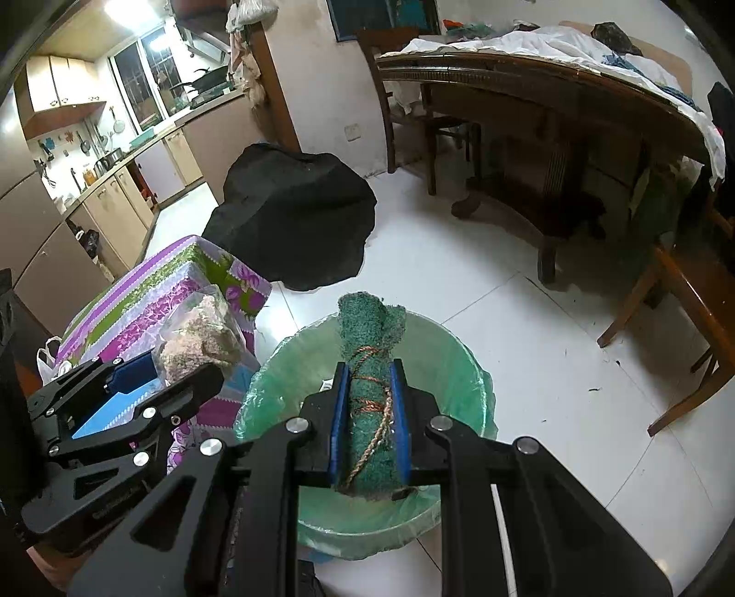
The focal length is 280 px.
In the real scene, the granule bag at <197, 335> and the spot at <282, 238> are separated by 39.3 in, point to point.
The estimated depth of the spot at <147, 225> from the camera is 75.9 in.
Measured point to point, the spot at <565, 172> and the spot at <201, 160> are 70.3 in apart.
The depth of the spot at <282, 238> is 41.5 in.
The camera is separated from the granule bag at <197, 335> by 5.0 in.
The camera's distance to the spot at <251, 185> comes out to 44.1 in.
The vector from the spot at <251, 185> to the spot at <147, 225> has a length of 68.5 in.
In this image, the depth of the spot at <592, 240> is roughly 37.3 in.
